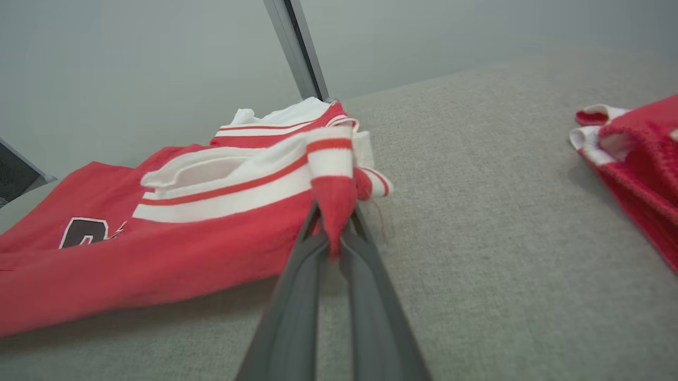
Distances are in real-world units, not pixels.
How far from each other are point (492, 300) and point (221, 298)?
0.15 m

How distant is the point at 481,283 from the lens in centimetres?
12.4

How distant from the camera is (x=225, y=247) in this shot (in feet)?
0.38

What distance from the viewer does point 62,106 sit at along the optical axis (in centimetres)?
66.4

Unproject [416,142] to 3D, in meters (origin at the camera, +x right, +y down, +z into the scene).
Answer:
(0.065, -0.038, 0.214)

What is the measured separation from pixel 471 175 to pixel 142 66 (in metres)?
0.73

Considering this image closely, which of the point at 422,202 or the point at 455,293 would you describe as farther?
the point at 422,202

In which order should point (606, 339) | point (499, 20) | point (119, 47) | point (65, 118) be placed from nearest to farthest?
point (606, 339), point (499, 20), point (119, 47), point (65, 118)

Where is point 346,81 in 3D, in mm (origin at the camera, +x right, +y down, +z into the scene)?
(21, -243, 593)

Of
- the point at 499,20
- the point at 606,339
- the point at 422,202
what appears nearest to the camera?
the point at 606,339

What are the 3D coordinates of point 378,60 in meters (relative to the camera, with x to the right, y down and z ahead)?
(0.088, -0.274, 0.557)

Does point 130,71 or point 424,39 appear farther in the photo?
point 130,71

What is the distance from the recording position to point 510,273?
0.12 metres

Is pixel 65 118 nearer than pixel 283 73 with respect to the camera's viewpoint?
No

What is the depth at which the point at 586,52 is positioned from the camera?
0.27m

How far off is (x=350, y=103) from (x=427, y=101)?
0.09m

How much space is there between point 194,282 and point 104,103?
2.631 feet

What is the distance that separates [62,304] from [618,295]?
0.27m

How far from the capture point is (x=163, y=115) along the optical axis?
66.3cm

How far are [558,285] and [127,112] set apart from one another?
2.911ft

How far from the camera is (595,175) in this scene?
0.15 m

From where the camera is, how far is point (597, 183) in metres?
0.14

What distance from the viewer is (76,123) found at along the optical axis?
2.293 feet
